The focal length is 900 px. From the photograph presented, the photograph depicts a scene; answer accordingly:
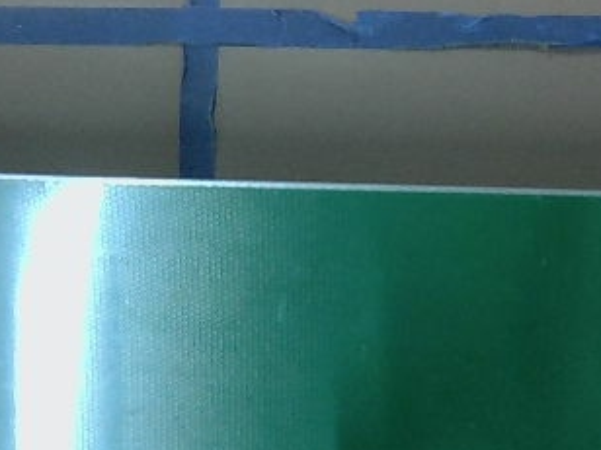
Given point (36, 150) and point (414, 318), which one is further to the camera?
point (36, 150)

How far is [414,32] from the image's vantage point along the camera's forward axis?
234 mm

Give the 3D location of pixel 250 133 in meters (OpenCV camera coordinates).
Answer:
(-0.013, -0.024, 0.245)

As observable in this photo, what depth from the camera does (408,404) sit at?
17.0cm

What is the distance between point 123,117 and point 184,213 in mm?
84

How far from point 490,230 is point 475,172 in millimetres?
71

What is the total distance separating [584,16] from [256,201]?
10.6 cm

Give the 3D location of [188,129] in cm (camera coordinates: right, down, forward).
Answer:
(-3.0, -2.6, 24.9)

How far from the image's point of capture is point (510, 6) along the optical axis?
0.750 feet

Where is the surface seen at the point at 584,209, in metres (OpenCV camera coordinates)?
(0.051, -0.003, 0.159)

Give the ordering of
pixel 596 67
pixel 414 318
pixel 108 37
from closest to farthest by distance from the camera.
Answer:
pixel 414 318 < pixel 596 67 < pixel 108 37

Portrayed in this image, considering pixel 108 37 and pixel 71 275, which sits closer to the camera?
pixel 71 275

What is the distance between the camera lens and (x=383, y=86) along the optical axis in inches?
9.32

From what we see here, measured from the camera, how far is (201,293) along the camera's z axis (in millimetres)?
178

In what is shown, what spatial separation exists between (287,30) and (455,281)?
0.103 m

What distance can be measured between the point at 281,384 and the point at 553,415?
0.171ft

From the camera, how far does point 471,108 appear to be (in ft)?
0.761

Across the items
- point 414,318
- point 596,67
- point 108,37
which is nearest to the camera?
point 414,318

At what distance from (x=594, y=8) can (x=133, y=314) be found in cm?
13.6

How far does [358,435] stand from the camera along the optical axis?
17.2 cm

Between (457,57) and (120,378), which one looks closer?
(120,378)

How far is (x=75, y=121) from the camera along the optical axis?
25.6 centimetres

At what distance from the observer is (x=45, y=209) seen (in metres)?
0.183
